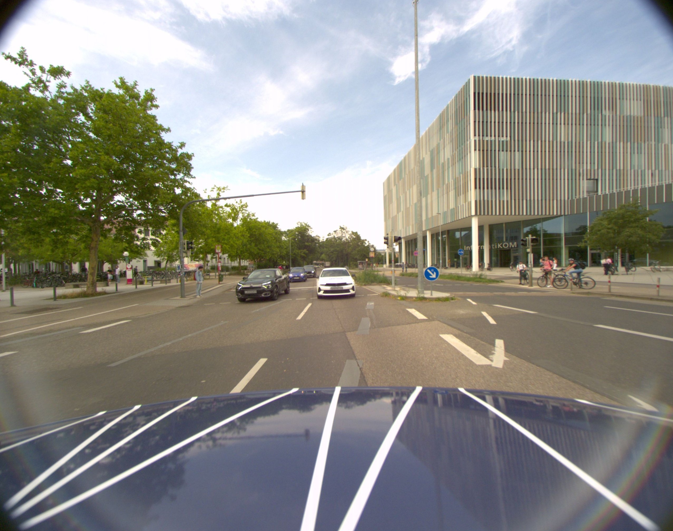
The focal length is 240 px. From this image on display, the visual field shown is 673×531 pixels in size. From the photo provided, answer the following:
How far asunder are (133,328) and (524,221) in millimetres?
53287

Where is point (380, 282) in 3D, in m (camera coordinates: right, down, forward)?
(3.15, 1.22, 17.22)

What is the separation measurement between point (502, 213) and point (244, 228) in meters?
38.2

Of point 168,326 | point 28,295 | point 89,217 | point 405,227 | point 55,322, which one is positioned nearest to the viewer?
point 168,326

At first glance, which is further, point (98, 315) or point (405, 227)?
point (405, 227)

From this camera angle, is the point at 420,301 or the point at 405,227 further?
the point at 405,227

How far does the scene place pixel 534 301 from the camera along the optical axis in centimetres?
984

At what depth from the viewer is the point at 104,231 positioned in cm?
1607

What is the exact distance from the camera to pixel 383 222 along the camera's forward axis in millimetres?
78189

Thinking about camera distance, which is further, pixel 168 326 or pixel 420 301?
pixel 420 301

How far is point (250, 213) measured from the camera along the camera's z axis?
40.0m

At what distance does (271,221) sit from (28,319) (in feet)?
208

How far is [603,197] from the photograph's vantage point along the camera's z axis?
32.5 metres

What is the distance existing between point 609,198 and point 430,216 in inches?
926

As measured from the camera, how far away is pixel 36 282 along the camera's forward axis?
23254 millimetres

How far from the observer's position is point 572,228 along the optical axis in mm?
34882

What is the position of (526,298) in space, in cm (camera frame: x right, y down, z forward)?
(845, 148, 1056)

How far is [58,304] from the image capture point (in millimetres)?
11585

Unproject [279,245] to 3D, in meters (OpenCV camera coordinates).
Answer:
(-12.53, -4.33, 53.10)

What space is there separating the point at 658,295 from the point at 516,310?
317 inches

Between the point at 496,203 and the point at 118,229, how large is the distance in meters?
42.5

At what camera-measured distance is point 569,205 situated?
3496cm

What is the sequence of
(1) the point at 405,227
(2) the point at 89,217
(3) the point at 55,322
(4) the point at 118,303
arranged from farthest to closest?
(1) the point at 405,227, (2) the point at 89,217, (4) the point at 118,303, (3) the point at 55,322
